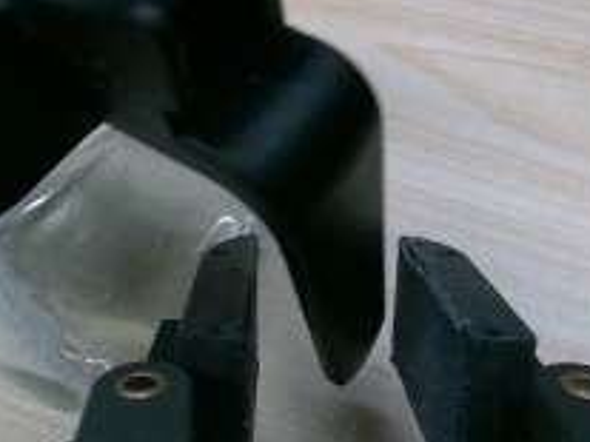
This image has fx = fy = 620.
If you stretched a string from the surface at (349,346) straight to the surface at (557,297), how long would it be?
61 millimetres
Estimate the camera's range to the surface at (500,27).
175 millimetres
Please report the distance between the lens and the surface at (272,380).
123 millimetres
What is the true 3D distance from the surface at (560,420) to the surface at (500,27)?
137 millimetres
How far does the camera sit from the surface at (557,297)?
131 millimetres
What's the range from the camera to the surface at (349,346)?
92 millimetres
